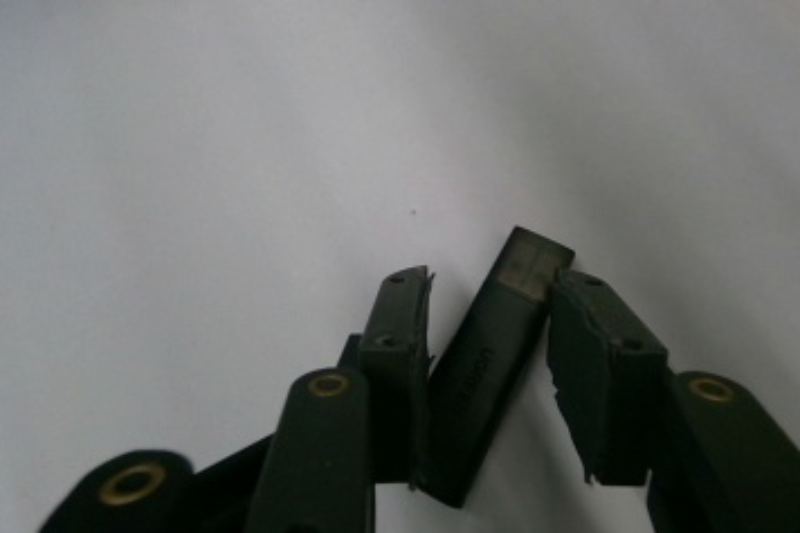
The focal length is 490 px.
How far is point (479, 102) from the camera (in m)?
0.137
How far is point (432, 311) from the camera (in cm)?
11.9
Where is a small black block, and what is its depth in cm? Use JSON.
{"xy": [493, 349], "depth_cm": 10.6}
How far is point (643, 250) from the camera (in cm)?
12.0
